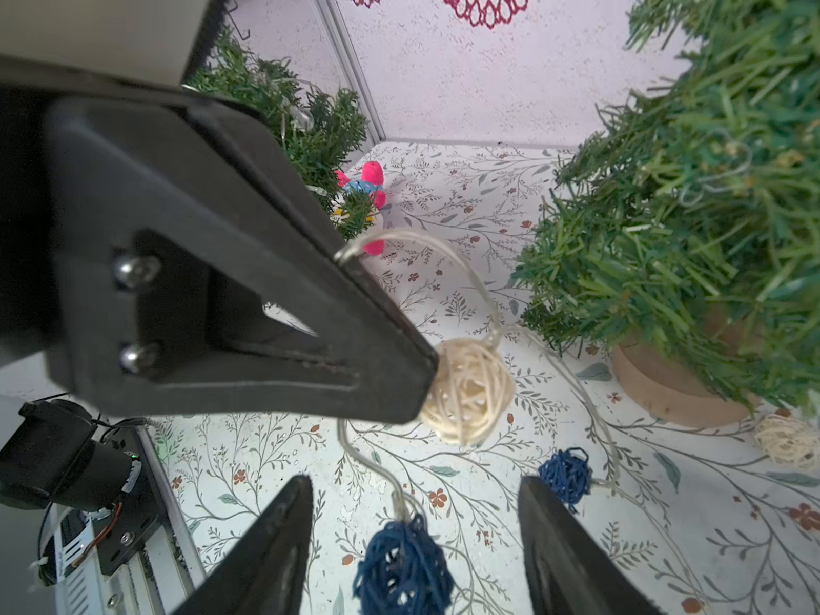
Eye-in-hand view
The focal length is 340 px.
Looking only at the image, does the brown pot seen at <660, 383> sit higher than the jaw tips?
Yes.

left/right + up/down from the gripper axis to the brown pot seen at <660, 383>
18.3 centimeters to the right / 7.9 centimeters down.

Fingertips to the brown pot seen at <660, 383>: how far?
Approximately 24.6 centimeters.

